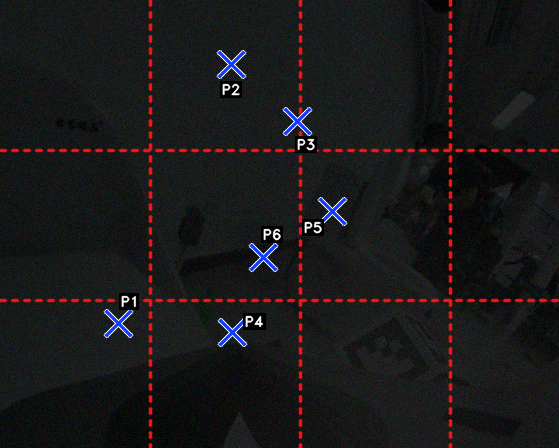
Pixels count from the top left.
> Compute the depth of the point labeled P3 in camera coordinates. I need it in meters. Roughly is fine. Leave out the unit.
1.06
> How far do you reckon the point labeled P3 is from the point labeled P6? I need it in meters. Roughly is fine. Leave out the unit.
0.80
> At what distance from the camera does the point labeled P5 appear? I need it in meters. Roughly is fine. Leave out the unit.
0.95
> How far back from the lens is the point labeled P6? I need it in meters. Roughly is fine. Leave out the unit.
1.42
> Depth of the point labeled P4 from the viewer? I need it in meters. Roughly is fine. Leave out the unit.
0.76
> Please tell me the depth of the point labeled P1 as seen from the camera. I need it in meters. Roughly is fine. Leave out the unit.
0.15
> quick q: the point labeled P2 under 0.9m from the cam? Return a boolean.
true
